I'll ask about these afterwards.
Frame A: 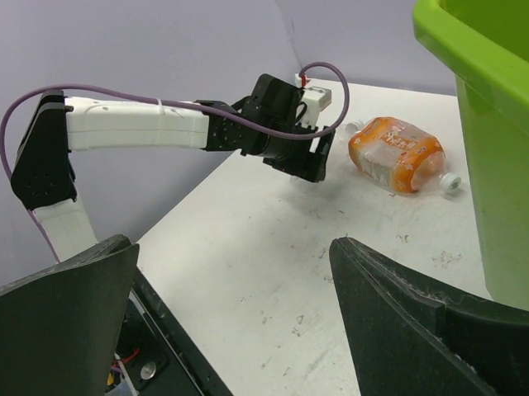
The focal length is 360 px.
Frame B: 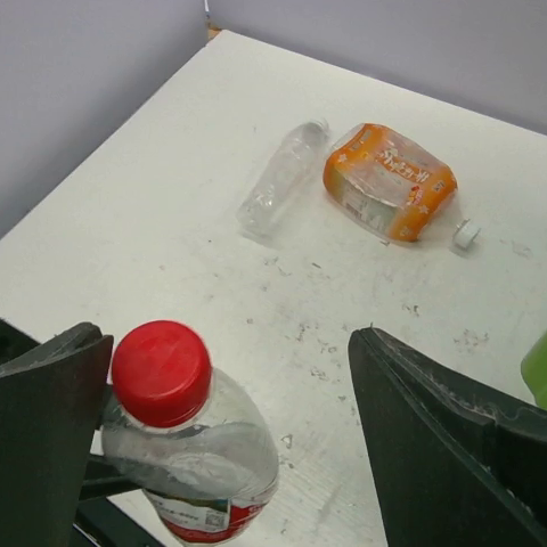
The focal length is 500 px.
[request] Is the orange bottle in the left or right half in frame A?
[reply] right
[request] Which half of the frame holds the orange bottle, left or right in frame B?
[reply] right
